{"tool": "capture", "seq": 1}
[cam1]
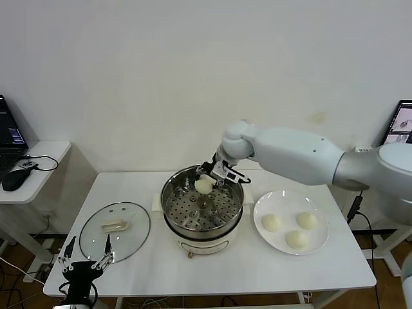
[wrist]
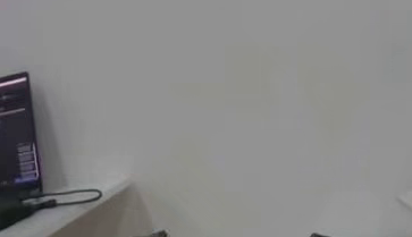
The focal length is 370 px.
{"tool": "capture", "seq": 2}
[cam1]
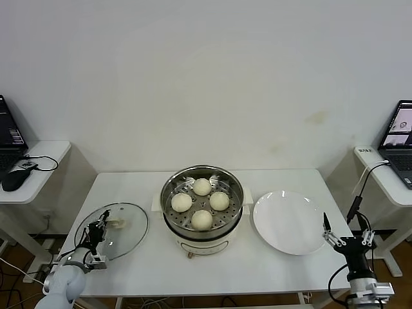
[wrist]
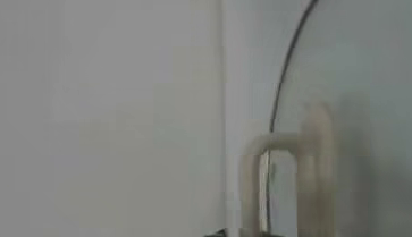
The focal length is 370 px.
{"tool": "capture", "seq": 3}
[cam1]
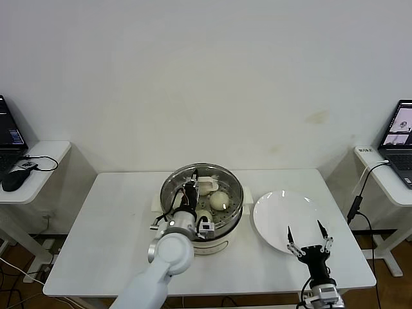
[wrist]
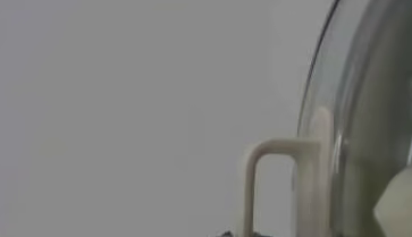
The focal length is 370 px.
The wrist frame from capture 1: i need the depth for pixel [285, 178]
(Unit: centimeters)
about 71.4 centimeters

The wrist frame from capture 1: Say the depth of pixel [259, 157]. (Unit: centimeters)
about 72.5 centimeters

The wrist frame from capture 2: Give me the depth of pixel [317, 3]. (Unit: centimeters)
about 26.7 centimeters

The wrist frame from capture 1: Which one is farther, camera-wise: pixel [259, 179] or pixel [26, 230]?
pixel [259, 179]

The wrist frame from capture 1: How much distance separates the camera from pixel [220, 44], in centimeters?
about 73.8 centimeters

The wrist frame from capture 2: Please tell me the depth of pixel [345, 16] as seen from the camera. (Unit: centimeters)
about 23.3 centimeters

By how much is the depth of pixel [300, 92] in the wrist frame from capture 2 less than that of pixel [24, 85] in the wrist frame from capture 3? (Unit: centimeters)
22.5 centimeters

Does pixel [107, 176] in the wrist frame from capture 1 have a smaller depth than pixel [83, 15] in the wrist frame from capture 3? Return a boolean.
false

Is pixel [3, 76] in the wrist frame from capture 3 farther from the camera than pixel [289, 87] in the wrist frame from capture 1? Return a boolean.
false

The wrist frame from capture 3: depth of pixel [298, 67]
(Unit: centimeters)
about 53.1 centimeters

